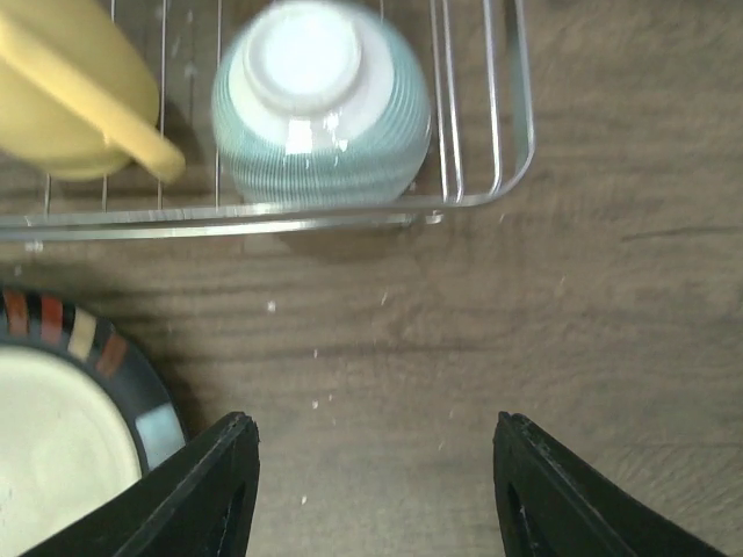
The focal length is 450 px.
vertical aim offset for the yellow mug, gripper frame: Up 6.4 centimetres.
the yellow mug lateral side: Left.
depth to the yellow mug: 16.7 centimetres.
